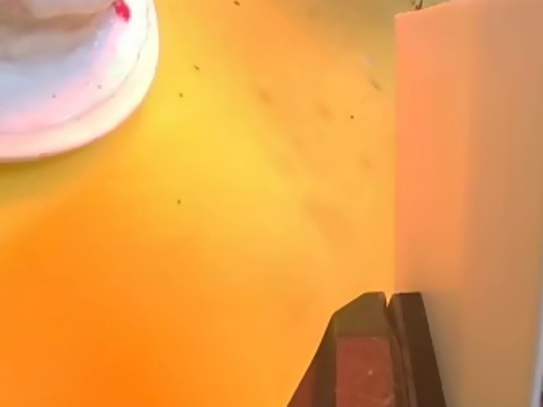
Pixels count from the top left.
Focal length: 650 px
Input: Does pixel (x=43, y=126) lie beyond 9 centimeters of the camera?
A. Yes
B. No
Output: A
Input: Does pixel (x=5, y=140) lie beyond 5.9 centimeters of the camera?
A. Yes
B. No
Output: A
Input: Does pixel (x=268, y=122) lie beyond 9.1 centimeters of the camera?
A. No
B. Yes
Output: B
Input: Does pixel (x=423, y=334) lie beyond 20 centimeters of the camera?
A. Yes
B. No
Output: B
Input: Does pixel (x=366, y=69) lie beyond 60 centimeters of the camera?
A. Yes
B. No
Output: B
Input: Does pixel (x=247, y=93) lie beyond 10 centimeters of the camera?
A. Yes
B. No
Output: A
